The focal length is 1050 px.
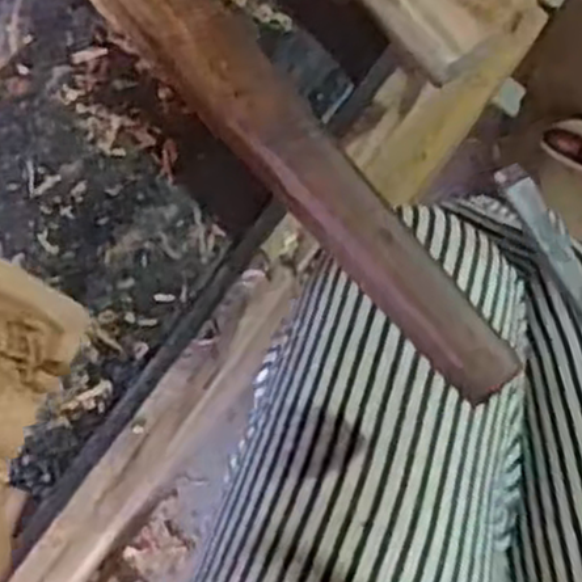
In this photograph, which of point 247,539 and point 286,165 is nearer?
point 286,165

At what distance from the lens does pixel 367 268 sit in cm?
44.8

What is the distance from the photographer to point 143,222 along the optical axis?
1.571 feet

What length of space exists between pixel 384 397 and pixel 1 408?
0.21 m

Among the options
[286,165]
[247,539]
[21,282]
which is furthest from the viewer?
[247,539]

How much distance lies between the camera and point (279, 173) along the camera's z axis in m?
0.45

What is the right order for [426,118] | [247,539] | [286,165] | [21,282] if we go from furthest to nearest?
[426,118] > [247,539] > [286,165] > [21,282]

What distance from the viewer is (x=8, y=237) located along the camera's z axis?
475 mm

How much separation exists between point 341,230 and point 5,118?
172 mm

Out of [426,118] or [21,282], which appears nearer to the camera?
[21,282]

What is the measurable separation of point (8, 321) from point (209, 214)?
122mm

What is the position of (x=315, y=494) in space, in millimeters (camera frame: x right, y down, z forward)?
(11, 96, 511)

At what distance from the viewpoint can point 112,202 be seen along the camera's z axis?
1.577 feet

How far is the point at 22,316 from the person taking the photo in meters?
0.39

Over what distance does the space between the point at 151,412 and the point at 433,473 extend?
0.466ft

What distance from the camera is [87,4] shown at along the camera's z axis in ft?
1.65

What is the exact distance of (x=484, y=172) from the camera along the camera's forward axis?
1.21 meters

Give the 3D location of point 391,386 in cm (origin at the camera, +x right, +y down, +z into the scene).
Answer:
(5.0, 4.7, 53.9)

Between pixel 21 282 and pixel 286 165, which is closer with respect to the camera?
pixel 21 282

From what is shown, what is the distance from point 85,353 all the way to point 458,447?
202 mm

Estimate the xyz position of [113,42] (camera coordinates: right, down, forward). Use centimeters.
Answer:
(-8.7, -12.1, 49.8)

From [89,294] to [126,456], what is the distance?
0.10 m

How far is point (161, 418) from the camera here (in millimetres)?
533
